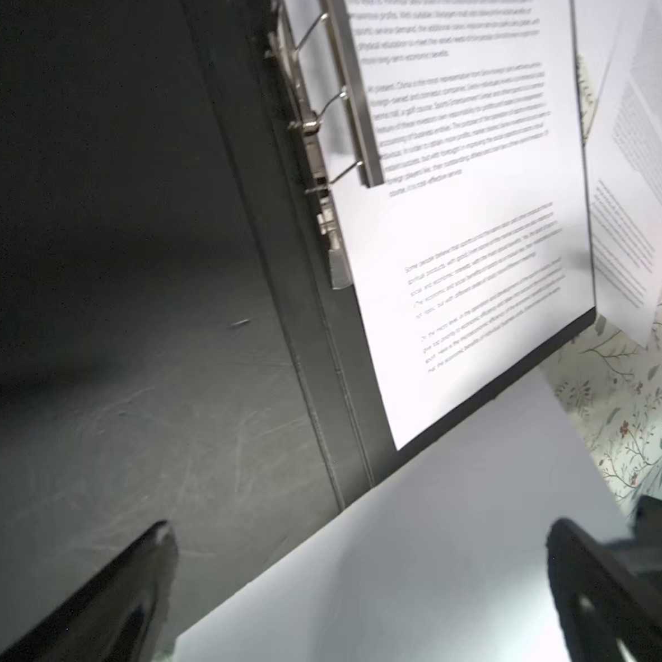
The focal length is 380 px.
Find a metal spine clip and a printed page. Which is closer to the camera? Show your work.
Metal spine clip: pixel (306, 121), depth: about 16.2 cm
Printed page: pixel (467, 240), depth: about 22.7 cm
Compare the depths: 16.2 < 22.7
Closer to the camera: metal spine clip
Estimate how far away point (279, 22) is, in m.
0.15
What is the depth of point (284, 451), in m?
0.18
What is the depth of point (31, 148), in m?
0.12
